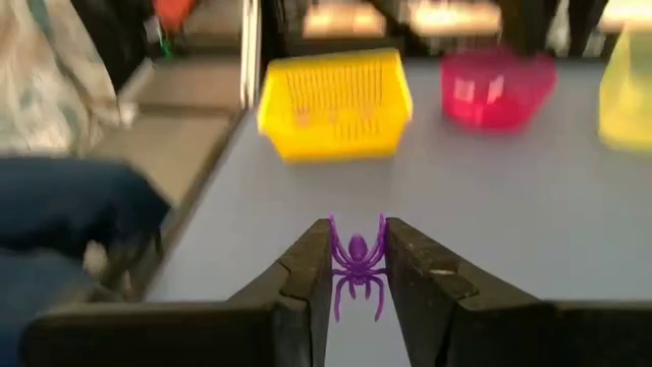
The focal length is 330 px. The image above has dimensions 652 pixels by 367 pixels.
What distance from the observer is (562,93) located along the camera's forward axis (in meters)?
0.407

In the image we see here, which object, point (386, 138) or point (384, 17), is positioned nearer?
point (386, 138)

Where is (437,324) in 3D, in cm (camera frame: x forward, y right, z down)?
(6.6, 2.3, 2.8)

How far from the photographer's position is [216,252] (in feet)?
1.010

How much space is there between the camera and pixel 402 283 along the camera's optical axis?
86 millimetres

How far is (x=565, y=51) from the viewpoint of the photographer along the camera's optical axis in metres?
0.434

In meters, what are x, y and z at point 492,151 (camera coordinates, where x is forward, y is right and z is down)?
(0.355, 0.180, -0.034)

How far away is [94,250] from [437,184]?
13.03 inches

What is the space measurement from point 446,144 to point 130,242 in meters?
0.333

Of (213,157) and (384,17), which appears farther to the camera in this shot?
(384,17)

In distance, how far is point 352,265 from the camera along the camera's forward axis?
98 mm

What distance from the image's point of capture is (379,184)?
34.2cm

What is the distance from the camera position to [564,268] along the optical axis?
0.849 ft

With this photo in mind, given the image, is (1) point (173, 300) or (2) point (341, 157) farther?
(2) point (341, 157)

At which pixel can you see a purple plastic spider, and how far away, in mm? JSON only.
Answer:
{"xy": [356, 254], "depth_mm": 101}

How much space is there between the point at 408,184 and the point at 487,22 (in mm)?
381

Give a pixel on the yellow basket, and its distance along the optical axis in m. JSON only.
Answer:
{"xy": [334, 102], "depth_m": 0.415}

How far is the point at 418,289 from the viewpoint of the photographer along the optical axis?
0.075 metres

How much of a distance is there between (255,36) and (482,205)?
1.199 feet
